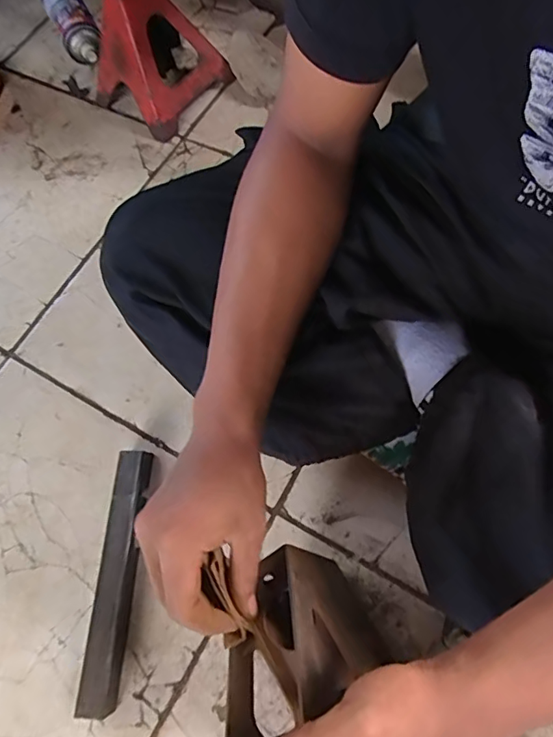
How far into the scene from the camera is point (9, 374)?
641mm

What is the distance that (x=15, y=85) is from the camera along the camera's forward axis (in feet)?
2.667

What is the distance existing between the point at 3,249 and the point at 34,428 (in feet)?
0.930

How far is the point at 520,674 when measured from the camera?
0.846 ft

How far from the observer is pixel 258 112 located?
2.375 feet

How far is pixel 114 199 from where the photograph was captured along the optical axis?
2.336 feet

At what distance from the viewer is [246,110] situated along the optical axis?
72.5 centimetres

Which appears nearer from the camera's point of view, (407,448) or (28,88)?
(407,448)

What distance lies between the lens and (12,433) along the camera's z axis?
1.998ft

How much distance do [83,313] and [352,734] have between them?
0.571 metres

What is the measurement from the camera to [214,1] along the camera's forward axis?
0.803 metres

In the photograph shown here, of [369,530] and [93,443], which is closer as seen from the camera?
[369,530]

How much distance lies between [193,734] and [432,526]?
30.4 centimetres

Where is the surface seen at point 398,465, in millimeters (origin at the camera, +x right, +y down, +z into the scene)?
(119, 94, 476)

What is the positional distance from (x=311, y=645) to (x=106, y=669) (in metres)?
0.251

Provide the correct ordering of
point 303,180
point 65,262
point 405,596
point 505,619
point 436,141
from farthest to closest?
point 65,262, point 405,596, point 436,141, point 303,180, point 505,619

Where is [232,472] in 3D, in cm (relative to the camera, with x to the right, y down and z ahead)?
(-3.0, 7.2, 35.0)

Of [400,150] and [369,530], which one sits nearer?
[400,150]

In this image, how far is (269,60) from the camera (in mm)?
692

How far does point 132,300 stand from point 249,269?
4.82 inches

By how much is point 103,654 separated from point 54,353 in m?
0.354

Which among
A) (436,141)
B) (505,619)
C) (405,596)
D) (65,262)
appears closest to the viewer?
(505,619)

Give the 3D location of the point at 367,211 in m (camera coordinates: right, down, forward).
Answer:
(0.082, -0.142, 0.433)
